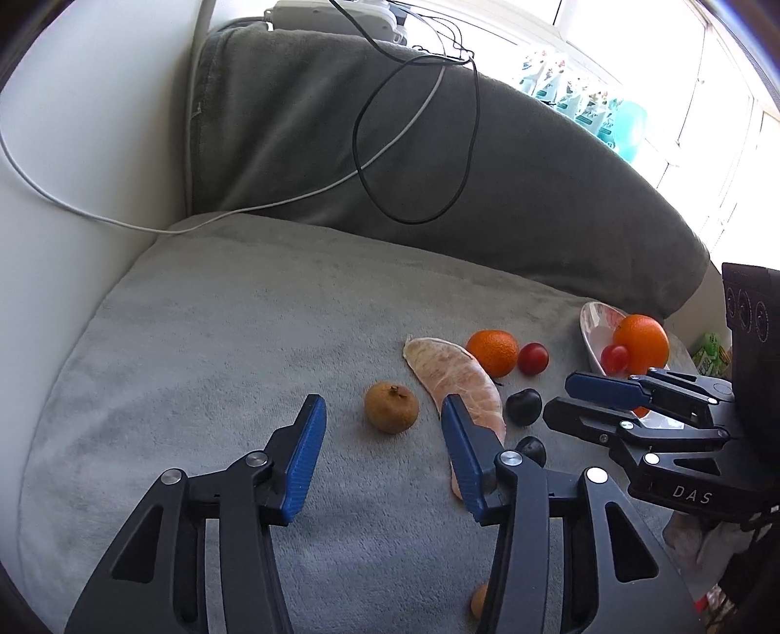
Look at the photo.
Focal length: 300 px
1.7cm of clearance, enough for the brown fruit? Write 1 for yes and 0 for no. 0
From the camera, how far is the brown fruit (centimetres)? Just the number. 14.5
